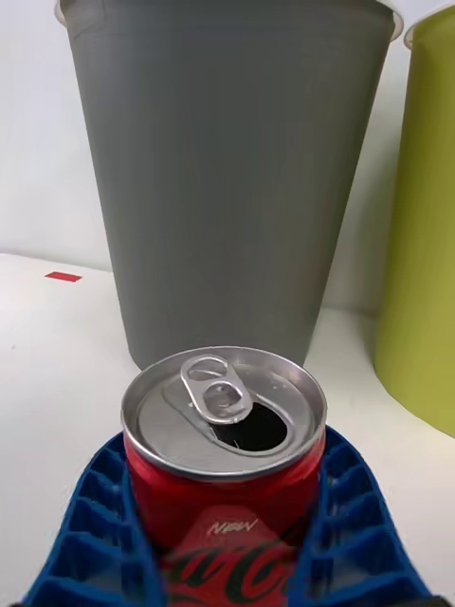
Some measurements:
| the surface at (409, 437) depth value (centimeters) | 23.3 |
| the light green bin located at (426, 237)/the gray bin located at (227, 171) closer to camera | gray bin |
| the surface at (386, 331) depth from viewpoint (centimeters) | 27.1 |
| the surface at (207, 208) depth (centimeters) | 19.7 |
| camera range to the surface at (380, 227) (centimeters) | 36.4 |
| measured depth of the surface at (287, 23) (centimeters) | 15.5 |
